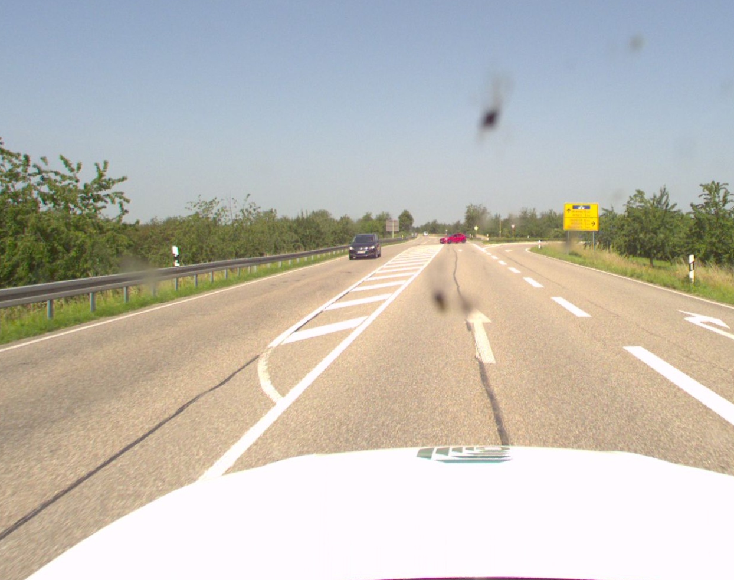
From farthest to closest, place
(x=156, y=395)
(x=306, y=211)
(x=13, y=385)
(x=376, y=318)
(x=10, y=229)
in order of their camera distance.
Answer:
(x=306, y=211) > (x=10, y=229) > (x=376, y=318) > (x=13, y=385) > (x=156, y=395)

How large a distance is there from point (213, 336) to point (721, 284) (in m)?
15.1

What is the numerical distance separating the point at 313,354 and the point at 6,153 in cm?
1828

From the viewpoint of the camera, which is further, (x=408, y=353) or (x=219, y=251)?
(x=219, y=251)

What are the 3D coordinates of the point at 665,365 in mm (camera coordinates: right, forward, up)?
(3516, 6383, -890)

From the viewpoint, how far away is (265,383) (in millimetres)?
6481

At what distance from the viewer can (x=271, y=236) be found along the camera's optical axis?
48387 mm

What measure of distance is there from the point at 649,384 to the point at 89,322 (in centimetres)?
1042

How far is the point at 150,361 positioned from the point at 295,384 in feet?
8.32

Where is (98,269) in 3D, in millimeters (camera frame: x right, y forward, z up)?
(-9953, 23759, 891)

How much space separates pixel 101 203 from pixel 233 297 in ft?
38.8

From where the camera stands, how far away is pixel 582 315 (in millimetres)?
10535

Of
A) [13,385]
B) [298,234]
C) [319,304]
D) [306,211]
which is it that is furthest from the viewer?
[306,211]

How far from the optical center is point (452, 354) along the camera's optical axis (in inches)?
298

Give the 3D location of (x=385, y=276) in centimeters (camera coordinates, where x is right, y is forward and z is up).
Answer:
(84, 2233, 54)

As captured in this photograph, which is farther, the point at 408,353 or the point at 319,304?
the point at 319,304

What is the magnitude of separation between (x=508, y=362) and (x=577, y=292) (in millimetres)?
9232

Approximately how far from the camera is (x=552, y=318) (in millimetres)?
10418

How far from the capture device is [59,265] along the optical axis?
22836mm

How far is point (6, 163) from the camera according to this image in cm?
2388

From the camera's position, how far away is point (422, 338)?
28.6 ft

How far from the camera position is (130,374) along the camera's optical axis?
24.1 feet

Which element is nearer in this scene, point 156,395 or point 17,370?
point 156,395
